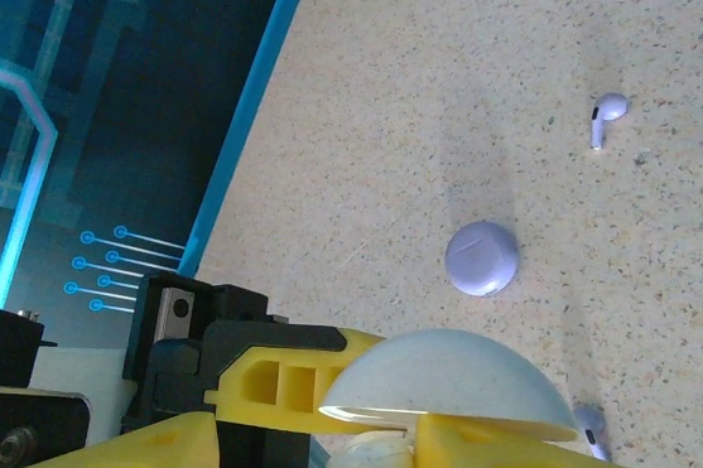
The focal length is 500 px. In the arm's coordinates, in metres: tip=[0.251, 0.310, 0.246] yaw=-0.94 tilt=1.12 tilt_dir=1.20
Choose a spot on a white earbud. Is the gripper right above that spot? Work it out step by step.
White earbud: at (612, 105)
Where the gripper would land: (365, 437)
Gap right in the picture ≈ 0.018 m
Gap up in the picture ≈ 0.185 m
Picture right, in the arm's axes = (cos(yaw), sin(yaw)) = (cos(-0.94), sin(-0.94)) = (0.590, -0.808)
Picture up, in the arm's axes = (-sin(yaw), cos(yaw)) = (0.808, 0.590)
Move = gap right * picture right + gap up * picture up = 0.018 * (0.590, -0.808) + 0.185 * (0.808, 0.590) = (0.160, 0.095) m
Goal = tip + move = (0.251, 0.310) + (0.160, 0.095) = (0.411, 0.405) m
Length of the move = sqrt(0.160^2 + 0.095^2) = 0.186 m
Lined up (within 0.02 m)? 0.186 >= 0.02, so no
